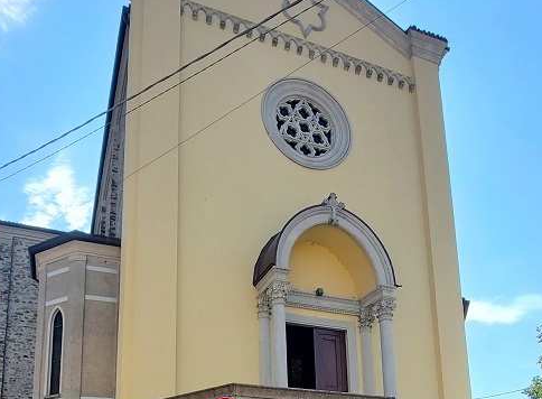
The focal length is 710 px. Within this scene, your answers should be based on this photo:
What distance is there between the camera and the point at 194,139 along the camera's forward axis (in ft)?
50.8

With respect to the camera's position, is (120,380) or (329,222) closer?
(120,380)

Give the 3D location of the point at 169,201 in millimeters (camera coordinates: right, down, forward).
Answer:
(-2069, 32, 14395)

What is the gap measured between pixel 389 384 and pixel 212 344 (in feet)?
12.9

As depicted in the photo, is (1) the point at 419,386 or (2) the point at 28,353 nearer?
(1) the point at 419,386

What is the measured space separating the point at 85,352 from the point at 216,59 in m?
7.19

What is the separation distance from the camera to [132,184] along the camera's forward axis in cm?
1431

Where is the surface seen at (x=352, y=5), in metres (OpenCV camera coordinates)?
(2.12, -5.14, 19.41)

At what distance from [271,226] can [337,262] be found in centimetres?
199

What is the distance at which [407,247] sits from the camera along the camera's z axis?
57.7ft

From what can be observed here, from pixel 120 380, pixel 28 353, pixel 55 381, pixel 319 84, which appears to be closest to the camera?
pixel 120 380

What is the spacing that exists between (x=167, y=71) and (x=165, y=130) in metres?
1.42

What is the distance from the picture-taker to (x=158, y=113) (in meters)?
15.0

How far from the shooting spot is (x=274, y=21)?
58.6 ft

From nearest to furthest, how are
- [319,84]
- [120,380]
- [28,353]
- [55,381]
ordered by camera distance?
[120,380] < [55,381] < [319,84] < [28,353]

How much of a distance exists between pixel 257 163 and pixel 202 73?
2.39 meters

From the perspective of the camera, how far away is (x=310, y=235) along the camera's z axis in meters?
16.1

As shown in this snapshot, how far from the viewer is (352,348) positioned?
15.9 metres

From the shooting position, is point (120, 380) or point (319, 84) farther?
point (319, 84)

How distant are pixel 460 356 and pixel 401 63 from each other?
8.05 m

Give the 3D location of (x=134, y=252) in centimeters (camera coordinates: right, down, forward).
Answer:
(-266, 104, 1368)

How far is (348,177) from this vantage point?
17407mm

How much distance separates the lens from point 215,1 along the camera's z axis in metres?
17.0
